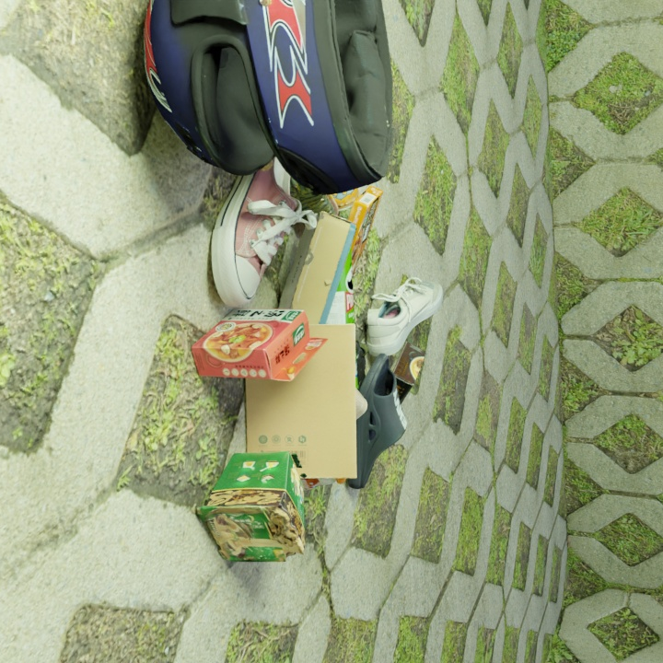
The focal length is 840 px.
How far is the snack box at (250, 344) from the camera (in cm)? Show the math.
Edge pixels: (193, 345), (323, 344)
Physical size across the view ≈ 15.9 cm
Size in the image = √((323 − 193)² + (345 − 344)²) = 130 px
Distance from the camera = focal length × physical size / size in the image = 840 × 15.9 / 130 = 102.7 cm
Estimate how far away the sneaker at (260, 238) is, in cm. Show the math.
Edge pixels: (276, 160), (232, 307)
Physical size across the view ≈ 19.5 cm
Size in the image = √((276 − 232)² + (307 − 160)²) = 153 px
Distance from the camera = focal length × physical size / size in the image = 840 × 19.5 / 153 = 107.1 cm
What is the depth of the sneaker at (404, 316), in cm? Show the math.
Edge pixels: (436, 283), (369, 354)
Physical size across the view ≈ 17.6 cm
Size in the image = √((436 − 369)² + (354 − 283)²) = 98 px
Distance from the camera = focal length × physical size / size in the image = 840 × 17.6 / 98 = 150.9 cm
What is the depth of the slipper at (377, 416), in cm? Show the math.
Edge pixels: (380, 355), (363, 487)
Physical size across the view ≈ 21.9 cm
Size in the image = √((380 − 363)² + (487 − 355)²) = 133 px
Distance from the camera = focal length × physical size / size in the image = 840 × 21.9 / 133 = 138.3 cm
